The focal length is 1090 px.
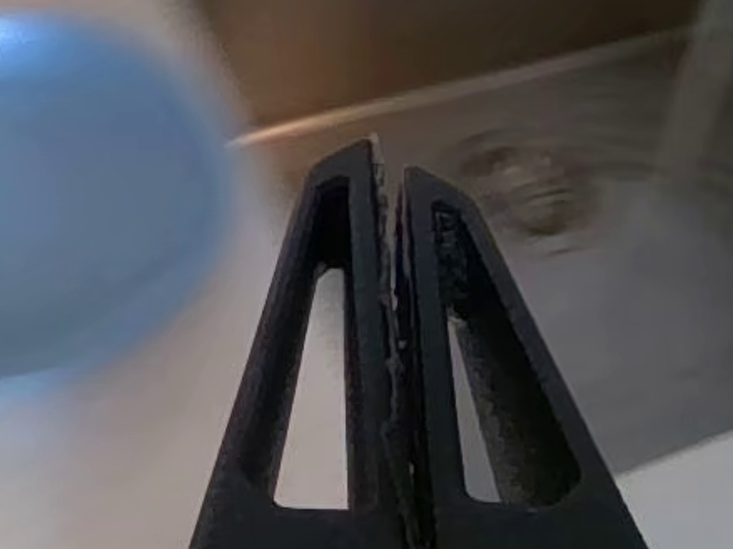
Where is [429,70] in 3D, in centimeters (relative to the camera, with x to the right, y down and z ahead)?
(5.0, -15.9, 84.4)

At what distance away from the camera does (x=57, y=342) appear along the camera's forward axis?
0.430 metres

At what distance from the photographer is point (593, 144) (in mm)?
858

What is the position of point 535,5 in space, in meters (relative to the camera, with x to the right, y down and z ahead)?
(0.131, -0.208, 0.840)

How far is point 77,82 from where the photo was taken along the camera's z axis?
0.522 meters

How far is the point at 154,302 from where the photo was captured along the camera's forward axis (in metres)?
0.440

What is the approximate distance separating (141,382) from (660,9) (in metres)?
0.637

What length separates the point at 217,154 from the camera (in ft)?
1.597

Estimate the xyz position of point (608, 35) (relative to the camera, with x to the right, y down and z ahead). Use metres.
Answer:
(0.200, -0.198, 0.905)

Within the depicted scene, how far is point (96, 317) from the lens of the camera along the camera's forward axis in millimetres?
439

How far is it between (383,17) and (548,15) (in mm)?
152

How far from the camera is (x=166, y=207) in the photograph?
0.478m

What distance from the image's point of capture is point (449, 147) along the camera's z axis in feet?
2.749

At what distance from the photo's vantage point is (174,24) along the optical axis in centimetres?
56.8
